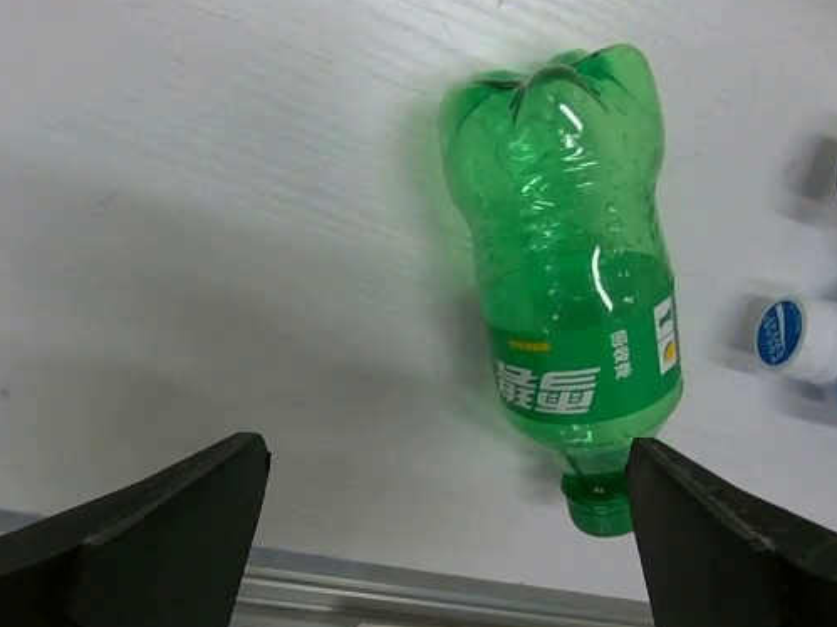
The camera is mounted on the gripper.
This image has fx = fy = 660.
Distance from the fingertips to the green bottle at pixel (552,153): 8.0cm.
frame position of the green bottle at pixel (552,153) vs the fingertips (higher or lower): Higher.
